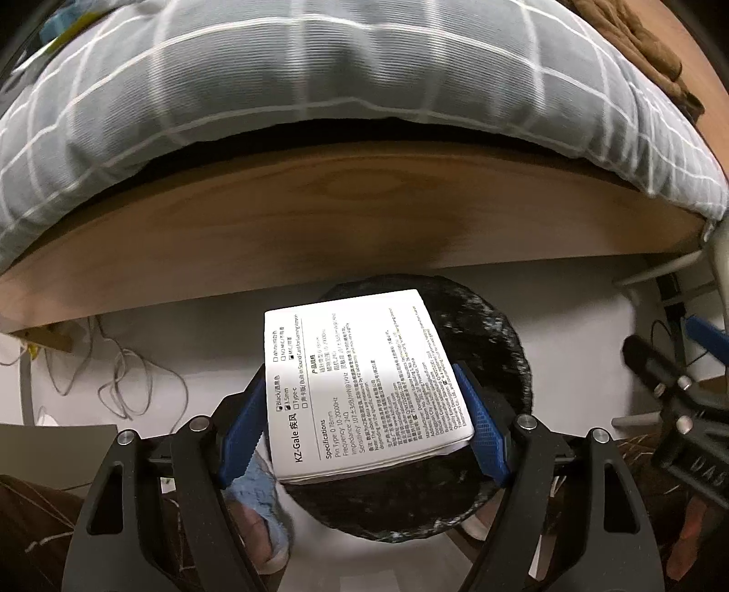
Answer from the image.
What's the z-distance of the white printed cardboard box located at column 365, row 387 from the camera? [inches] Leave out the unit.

3.6

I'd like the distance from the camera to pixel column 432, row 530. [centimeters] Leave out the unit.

20.4

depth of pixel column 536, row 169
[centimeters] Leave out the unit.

14.4

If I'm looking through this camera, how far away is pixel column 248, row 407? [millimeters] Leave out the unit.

82

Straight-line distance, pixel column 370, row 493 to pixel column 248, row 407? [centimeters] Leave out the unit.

27.9

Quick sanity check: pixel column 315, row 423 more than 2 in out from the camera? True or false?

True.

